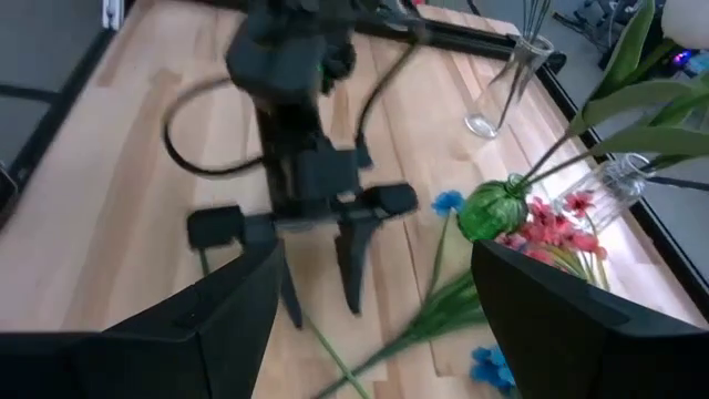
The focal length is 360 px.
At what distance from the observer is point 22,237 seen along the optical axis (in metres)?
0.294

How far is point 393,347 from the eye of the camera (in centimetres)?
30.8

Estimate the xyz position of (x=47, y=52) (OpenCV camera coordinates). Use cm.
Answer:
(-133.3, -62.4, 155.8)

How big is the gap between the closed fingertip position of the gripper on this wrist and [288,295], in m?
0.183

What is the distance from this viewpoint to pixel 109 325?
27.1 cm

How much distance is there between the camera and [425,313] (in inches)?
12.98

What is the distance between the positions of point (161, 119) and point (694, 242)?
8.085ft

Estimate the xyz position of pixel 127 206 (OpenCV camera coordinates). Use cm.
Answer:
(-20.9, 1.0, 33.3)

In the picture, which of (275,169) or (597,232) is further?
(597,232)

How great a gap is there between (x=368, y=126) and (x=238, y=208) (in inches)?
10.56

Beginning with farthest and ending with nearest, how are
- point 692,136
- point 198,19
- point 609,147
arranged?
point 198,19, point 609,147, point 692,136

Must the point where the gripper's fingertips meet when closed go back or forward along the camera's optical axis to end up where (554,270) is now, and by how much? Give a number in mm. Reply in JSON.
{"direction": "back", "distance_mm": 27}

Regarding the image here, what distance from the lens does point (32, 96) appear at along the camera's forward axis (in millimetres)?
1396

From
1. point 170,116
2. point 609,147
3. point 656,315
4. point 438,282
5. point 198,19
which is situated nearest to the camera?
point 656,315

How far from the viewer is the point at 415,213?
1.360ft

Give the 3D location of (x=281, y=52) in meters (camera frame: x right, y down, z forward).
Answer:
(-0.045, -0.091, 0.229)

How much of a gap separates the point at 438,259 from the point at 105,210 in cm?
32.3

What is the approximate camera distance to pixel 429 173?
46.2 cm

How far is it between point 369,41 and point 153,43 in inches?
13.46

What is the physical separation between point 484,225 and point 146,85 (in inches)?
16.88

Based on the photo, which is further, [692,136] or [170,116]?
[170,116]

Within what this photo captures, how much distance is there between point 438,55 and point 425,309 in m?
0.499

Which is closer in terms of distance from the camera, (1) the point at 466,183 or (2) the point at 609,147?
(2) the point at 609,147

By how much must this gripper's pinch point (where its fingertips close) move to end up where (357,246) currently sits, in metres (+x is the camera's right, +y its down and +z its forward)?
(-0.007, 0.023, 0.186)

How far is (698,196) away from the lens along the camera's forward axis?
211.0cm

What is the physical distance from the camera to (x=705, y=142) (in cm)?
18.7

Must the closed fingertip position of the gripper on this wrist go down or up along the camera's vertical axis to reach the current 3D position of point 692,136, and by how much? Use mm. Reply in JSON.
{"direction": "up", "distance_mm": 50}
